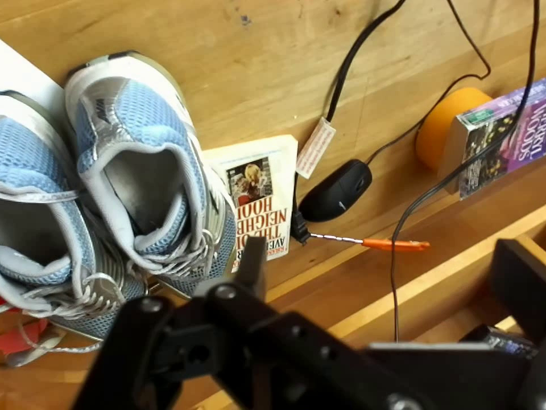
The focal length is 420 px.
- Euclidean the black mouse at [336, 191]–the spot at pixel [166, 32]: 27.1 cm.
- depth to the orange-handled screwdriver at [398, 245]: 57.0 cm.
- the spot at pixel [153, 40] to the orange-handled screwdriver at [398, 245] straight line: 40.2 cm.
- deeper object, the black mouse at [336, 191] vs the spot at pixel [356, 19]: The black mouse at [336, 191].
- estimated depth of the spot at pixel [147, 265]: 32.3 cm.
- the spot at pixel [391, 279] depth (from camera): 64.8 cm.
